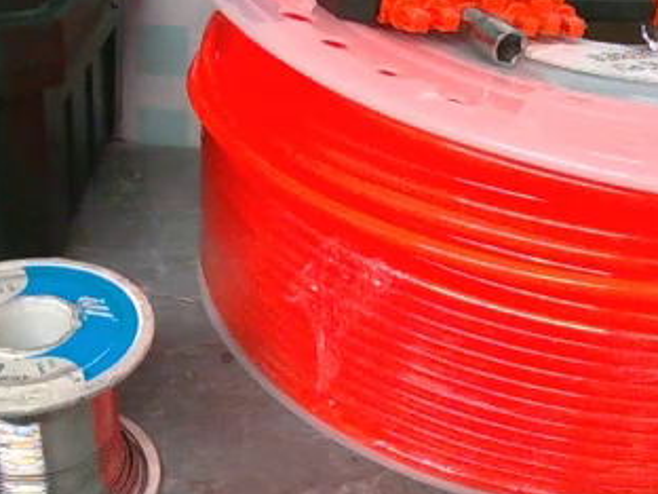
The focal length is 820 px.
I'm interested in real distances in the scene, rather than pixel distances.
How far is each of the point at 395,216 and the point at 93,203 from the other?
8.57 inches

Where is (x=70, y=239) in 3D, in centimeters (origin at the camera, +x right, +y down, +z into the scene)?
(-11.3, -0.3, 37.0)

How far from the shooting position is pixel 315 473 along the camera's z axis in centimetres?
26.4

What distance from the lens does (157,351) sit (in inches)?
12.21

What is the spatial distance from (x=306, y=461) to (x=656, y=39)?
0.207m

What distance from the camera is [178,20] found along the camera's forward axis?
1.549 ft

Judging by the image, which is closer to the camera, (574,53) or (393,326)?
(393,326)

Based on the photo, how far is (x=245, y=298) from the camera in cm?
29.1

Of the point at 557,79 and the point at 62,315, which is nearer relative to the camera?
the point at 62,315

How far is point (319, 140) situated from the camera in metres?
0.236

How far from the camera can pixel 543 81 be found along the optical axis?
0.253 m

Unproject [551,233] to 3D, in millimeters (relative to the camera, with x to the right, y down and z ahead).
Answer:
(58, -4, 211)

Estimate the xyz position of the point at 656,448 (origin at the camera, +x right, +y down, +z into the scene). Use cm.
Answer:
(10.0, 6.1, 24.0)

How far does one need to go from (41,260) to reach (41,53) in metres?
0.076

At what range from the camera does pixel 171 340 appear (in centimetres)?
31.6

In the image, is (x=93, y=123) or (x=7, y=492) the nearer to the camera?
(x=7, y=492)

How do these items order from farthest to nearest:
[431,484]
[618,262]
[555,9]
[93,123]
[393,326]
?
[93,123] > [555,9] > [431,484] > [393,326] > [618,262]

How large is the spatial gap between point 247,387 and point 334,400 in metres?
0.041

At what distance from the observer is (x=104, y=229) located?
0.381 meters

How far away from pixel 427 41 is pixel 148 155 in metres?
0.219

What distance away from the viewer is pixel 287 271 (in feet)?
0.861

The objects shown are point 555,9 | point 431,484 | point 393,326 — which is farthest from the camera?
point 555,9

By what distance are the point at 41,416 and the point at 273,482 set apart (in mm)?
83
